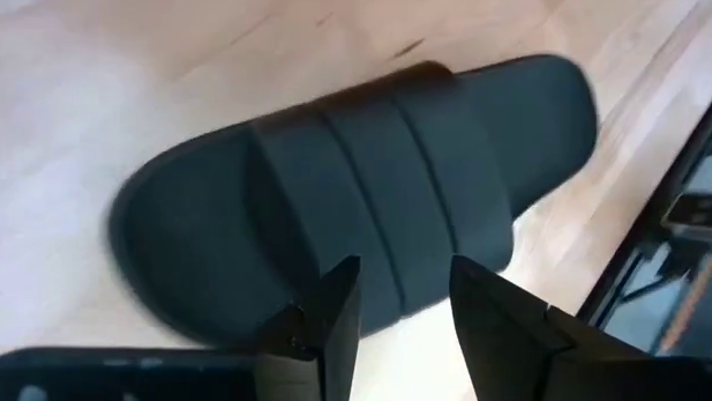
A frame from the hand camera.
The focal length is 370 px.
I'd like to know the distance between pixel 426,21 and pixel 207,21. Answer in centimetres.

Approximately 12.3 centimetres

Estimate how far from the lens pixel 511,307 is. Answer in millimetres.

Approximately 68 millimetres

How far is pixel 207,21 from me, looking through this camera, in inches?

Approximately 6.5 inches

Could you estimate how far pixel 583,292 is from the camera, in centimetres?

Approximately 29.5 centimetres

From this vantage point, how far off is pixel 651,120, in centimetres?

Approximately 34.2 centimetres

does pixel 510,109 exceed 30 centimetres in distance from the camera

No

